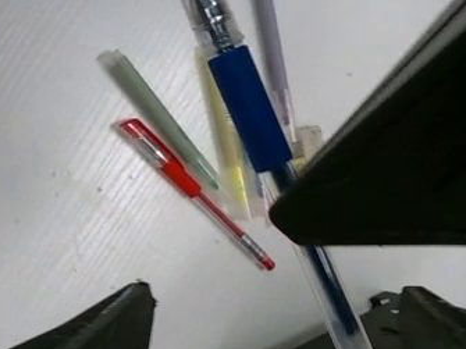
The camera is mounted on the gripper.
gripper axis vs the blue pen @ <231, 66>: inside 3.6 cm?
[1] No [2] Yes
1
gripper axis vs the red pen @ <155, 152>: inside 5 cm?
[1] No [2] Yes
1
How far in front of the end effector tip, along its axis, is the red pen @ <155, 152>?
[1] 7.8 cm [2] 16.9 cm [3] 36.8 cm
2
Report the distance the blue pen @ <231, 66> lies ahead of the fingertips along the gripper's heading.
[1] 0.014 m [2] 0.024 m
2
